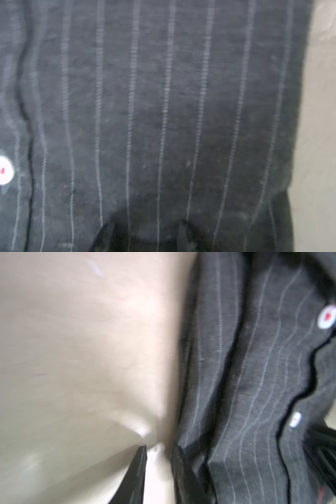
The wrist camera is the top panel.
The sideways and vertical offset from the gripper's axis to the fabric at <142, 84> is 0.0 centimetres to the left and 5.6 centimetres up.
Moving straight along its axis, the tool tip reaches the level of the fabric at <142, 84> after 2.1 centimetres.
